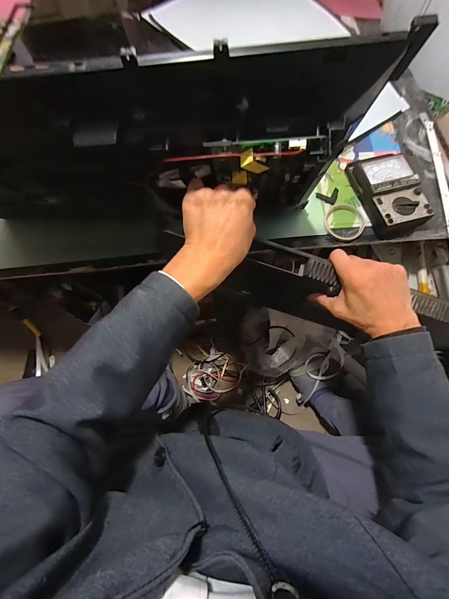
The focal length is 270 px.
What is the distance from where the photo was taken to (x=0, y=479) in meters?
0.211

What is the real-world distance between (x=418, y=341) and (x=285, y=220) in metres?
0.380

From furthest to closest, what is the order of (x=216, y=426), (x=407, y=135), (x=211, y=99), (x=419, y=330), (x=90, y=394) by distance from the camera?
1. (x=407, y=135)
2. (x=216, y=426)
3. (x=419, y=330)
4. (x=211, y=99)
5. (x=90, y=394)

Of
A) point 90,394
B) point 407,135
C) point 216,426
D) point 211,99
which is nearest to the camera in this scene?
point 90,394

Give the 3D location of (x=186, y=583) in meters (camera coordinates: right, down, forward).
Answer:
(-0.025, 0.184, 0.173)

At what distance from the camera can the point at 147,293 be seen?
0.937 feet

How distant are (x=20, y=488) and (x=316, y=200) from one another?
662 mm

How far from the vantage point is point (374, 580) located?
0.577 ft

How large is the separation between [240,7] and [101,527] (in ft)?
3.518

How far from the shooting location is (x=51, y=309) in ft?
2.940

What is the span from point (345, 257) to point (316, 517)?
0.963ft

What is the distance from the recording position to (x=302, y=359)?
684 millimetres

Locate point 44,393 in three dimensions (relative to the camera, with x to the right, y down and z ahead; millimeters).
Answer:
(-164, 85, 243)

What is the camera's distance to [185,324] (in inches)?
11.79

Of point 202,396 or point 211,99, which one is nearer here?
point 211,99

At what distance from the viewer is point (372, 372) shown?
361mm

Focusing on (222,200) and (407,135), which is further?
(407,135)

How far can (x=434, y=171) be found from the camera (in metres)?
0.628

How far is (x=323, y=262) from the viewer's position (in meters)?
0.378

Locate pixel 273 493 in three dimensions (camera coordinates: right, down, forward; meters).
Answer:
(0.044, 0.172, 0.235)

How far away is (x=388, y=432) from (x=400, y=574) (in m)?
0.190

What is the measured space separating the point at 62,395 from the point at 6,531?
3.66 inches

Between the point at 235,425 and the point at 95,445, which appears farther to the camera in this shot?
the point at 235,425
